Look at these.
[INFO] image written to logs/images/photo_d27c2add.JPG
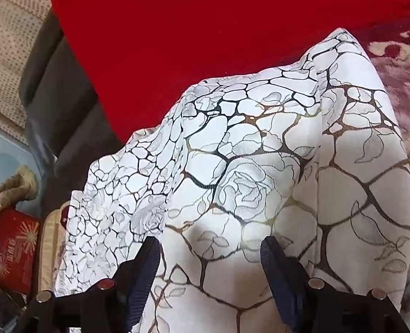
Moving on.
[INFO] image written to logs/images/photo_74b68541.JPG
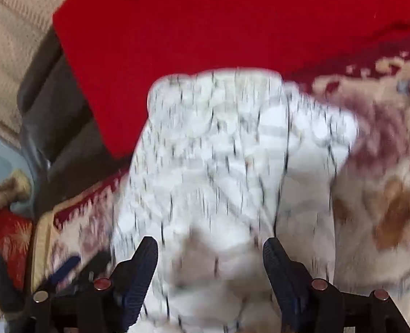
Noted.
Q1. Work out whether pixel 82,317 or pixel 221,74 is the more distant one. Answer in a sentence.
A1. Ranking pixel 82,317 and pixel 221,74 by depth, the farther comes out as pixel 221,74.

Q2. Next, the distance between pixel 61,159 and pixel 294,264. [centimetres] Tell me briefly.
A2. The distance of pixel 61,159 from pixel 294,264 is about 80.0 centimeters.

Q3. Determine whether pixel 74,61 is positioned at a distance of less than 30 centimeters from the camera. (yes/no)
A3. no

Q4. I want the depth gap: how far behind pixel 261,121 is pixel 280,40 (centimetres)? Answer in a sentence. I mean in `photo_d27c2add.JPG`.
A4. The depth of pixel 280,40 minus the depth of pixel 261,121 comes out to 9.0 centimeters.

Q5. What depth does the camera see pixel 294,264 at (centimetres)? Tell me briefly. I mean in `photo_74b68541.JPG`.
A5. The camera sees pixel 294,264 at a depth of 8.2 centimeters.

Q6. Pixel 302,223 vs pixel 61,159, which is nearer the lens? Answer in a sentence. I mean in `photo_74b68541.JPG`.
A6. Of pixel 61,159 and pixel 302,223, the one nearer the lens is pixel 302,223.

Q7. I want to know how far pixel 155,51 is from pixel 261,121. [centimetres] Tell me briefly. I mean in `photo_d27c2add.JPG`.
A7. The estimated distance from pixel 261,121 to pixel 155,51 is 25.7 centimeters.

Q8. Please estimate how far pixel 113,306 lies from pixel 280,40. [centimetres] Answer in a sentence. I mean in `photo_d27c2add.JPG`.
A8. A string stretched from pixel 113,306 to pixel 280,40 would measure 31.3 centimeters.

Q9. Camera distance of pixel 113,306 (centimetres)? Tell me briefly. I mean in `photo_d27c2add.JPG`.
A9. Measured from the camera, pixel 113,306 is 6.6 centimeters away.

